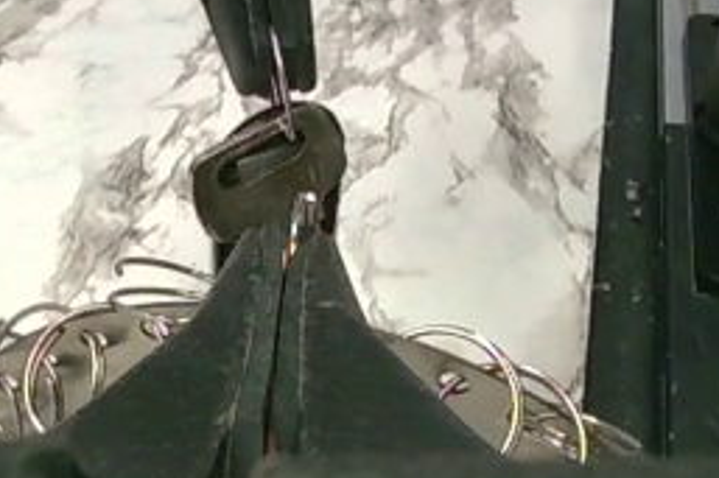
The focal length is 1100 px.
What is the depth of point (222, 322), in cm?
10.9
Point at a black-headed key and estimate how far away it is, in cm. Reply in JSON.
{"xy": [267, 177], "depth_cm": 16.5}
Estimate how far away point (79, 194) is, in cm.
47.8
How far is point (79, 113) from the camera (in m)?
0.526
